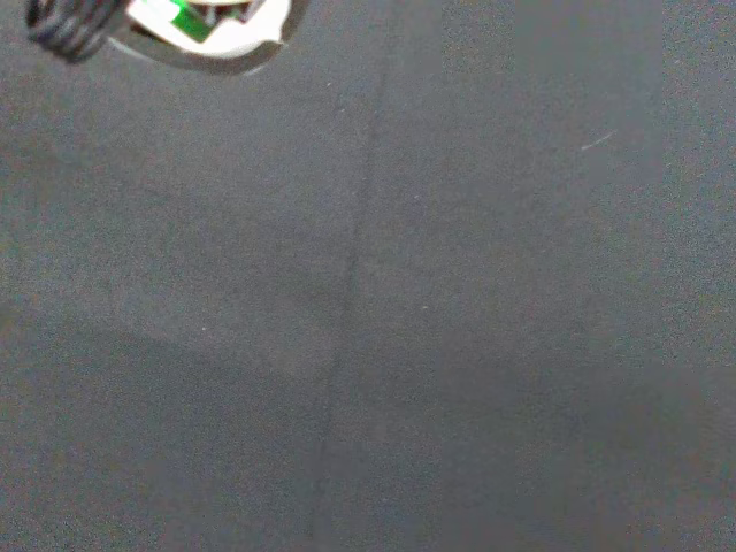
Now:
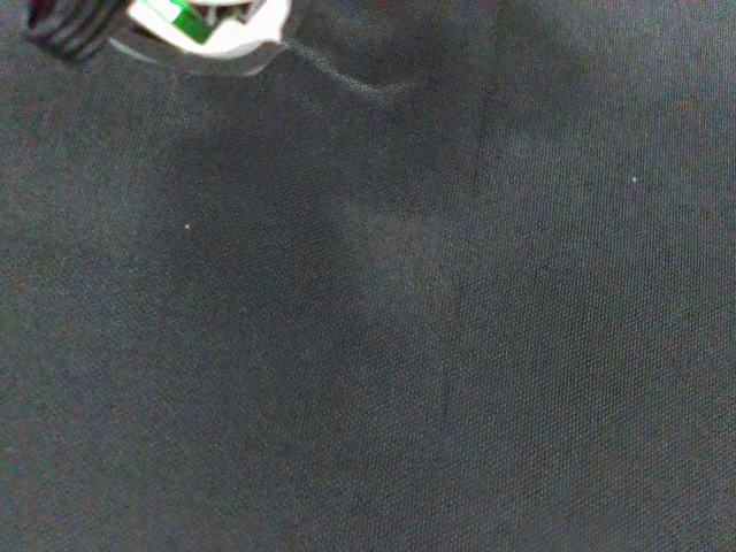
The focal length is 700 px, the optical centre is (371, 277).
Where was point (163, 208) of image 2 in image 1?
[192, 315]
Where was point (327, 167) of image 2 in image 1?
[273, 295]
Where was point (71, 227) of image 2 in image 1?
[147, 324]
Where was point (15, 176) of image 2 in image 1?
[118, 298]
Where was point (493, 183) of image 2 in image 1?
[357, 304]
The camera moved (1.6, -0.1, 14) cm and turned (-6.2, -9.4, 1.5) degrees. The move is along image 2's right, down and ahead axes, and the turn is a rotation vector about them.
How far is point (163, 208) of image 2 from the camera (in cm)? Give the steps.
Same point in image 1: (192, 315)
Lens distortion: small
Without the rotation = (192, 315) rotated by (6.2, 9.4, -1.5) degrees = (311, 242)
Parallax in x = 311 − 163 = 148 px
Pixels from centre = 311 − 371 = -60 px
Depth = (focal length × move right − pixels from centre × move ahead) / parallax = (700 × 1.6 − (-60) × 14) / 148 = (1120 − (-840)) / 148 = 1960 / 148 = 13.2 cm
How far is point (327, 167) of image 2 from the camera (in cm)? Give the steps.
Same point in image 1: (273, 295)
Lens distortion: small
Without the rotation = (273, 295) rotated by (6.2, 9.4, -1.5) degrees = (388, 220)
Parallax in x = 388 − 327 = 61 px
Pixels from centre = 388 − 371 = 17 px
Depth = (focal length × move right − pixels from centre × move ahead) / parallax = (700 × 1.6 − 17 × 14) / 61 = (1120 − 238) / 61 = 882 / 61 = 14.5 cm
